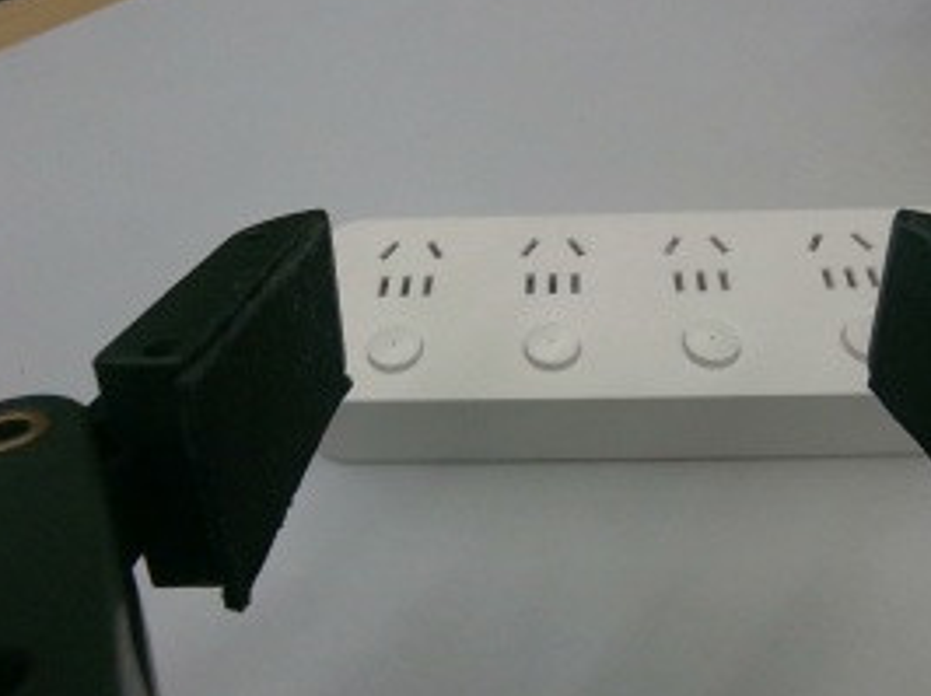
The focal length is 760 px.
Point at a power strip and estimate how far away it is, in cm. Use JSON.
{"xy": [586, 334], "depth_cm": 20.6}
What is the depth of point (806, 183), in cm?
28.9
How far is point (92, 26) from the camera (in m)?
0.398
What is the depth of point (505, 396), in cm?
19.4
